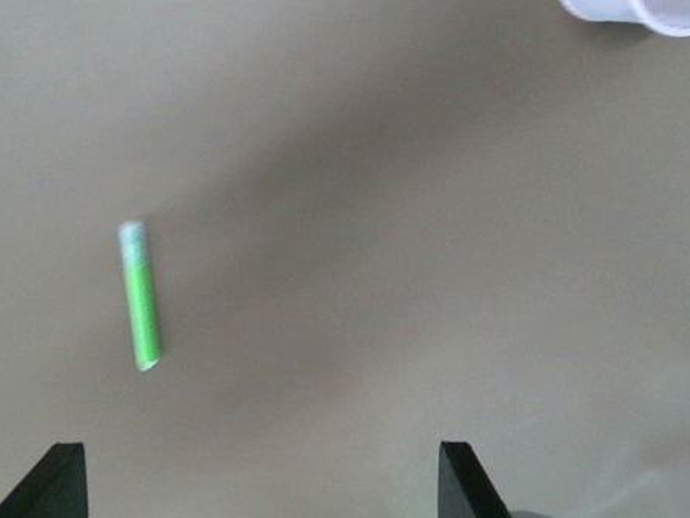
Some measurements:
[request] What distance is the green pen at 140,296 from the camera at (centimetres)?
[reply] 49 cm
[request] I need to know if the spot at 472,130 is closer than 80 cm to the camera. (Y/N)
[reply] Y
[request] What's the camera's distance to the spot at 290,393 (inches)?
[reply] 22 in
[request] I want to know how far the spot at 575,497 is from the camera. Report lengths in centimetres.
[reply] 69 cm
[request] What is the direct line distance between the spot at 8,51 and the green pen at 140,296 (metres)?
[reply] 0.21 m
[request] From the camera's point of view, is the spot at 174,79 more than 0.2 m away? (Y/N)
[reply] Y
